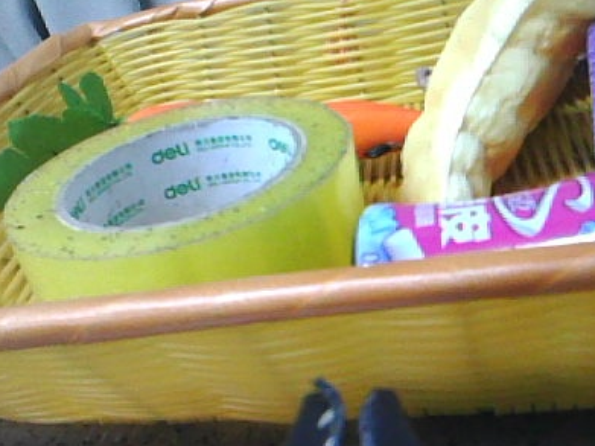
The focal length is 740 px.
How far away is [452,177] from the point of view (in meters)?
0.250

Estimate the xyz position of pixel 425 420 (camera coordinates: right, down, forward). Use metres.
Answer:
(0.035, 0.053, 0.199)

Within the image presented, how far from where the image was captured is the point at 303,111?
262 mm

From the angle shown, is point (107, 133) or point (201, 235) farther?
point (107, 133)

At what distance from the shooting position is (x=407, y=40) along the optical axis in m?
0.373

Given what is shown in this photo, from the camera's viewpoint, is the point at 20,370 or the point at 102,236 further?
the point at 102,236

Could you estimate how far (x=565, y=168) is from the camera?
0.290 m

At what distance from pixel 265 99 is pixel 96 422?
0.128m

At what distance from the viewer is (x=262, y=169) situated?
0.280 m

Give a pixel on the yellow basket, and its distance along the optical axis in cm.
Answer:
(306, 294), 13.8 cm

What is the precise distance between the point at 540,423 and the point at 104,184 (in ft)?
0.544

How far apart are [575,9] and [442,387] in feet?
0.448

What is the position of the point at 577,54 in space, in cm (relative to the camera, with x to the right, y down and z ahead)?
(9.7, -5.8, 25.5)

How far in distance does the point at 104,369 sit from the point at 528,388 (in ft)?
0.325

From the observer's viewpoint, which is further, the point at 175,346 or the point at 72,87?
the point at 72,87

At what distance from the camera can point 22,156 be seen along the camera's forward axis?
0.321 meters

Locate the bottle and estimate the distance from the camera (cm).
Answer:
(518,218), 17.5 cm

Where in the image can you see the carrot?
(358,121)

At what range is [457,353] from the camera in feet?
0.507

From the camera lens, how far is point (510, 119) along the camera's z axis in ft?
0.855
